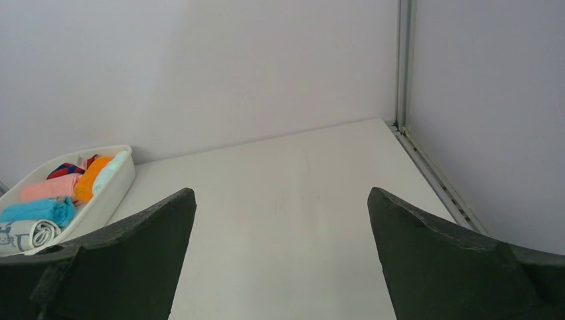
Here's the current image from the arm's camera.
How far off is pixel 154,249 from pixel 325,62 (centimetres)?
67 centimetres
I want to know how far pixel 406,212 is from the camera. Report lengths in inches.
4 inches
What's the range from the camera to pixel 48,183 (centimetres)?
71 centimetres
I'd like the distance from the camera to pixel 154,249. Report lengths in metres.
0.10 metres
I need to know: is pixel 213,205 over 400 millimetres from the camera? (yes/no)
Yes
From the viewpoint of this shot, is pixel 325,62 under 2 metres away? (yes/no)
Yes
